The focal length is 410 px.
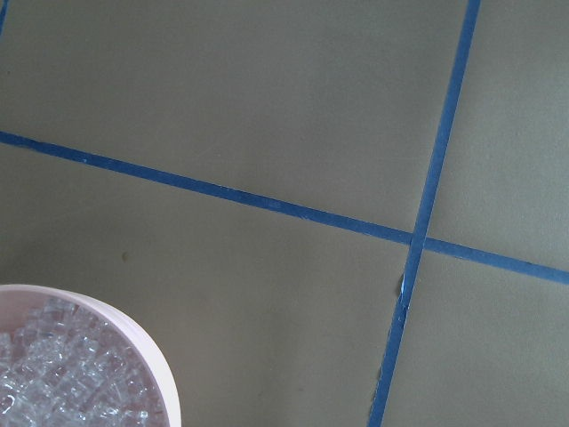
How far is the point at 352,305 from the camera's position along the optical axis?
336 millimetres

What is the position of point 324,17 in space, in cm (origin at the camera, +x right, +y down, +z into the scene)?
(3.3, -16.8, 35.6)

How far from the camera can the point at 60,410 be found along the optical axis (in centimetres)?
28.8

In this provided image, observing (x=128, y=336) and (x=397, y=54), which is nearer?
(x=128, y=336)

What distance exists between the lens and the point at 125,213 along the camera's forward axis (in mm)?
351

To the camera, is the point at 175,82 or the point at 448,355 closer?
the point at 448,355

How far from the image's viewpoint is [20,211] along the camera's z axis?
0.355 m

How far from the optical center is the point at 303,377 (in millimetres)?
333

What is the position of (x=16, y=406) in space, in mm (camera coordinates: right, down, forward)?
(-191, 138, 290)

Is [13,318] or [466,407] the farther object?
[466,407]

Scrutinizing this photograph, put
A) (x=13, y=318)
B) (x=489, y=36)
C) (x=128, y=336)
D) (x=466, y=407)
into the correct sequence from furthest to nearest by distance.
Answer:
(x=489, y=36) → (x=466, y=407) → (x=13, y=318) → (x=128, y=336)

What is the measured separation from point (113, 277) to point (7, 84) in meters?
0.198

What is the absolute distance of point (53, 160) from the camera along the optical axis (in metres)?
0.357

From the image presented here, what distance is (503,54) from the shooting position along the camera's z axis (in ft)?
1.136

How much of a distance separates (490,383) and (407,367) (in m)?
0.066

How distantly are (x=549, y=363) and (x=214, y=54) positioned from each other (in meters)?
0.376

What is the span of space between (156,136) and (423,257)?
0.812 feet

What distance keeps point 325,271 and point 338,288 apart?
0.017 m

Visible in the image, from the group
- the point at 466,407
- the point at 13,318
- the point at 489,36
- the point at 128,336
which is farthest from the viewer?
the point at 489,36

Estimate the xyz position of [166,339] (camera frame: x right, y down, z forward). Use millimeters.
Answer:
(-98, 105, 340)

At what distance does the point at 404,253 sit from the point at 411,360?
0.086 meters

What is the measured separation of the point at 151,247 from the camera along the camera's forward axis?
34.7cm

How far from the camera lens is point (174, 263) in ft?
1.133
